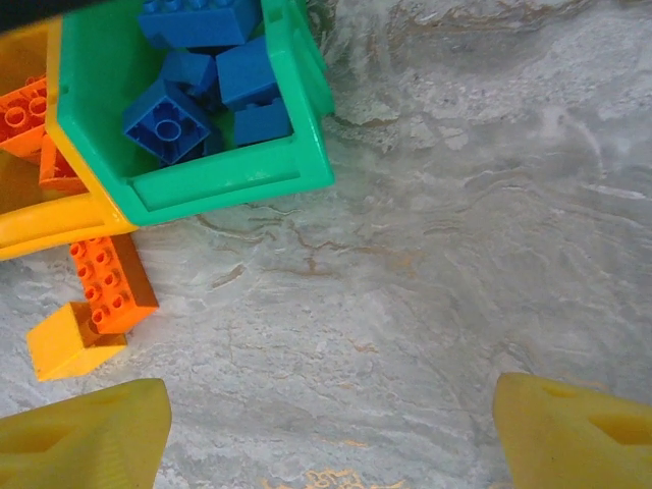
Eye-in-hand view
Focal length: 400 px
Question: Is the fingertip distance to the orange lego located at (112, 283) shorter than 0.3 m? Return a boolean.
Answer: True

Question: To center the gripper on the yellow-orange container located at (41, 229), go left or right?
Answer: left

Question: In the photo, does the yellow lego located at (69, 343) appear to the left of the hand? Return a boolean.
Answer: True

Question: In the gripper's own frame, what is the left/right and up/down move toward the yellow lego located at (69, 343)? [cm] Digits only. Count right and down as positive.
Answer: (-14.8, 7.6)

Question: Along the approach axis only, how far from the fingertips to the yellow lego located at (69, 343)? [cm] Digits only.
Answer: 11.2

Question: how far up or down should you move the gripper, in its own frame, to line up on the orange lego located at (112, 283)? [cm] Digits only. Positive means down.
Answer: 5.1

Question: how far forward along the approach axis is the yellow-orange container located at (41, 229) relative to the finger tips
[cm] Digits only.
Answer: 14.5

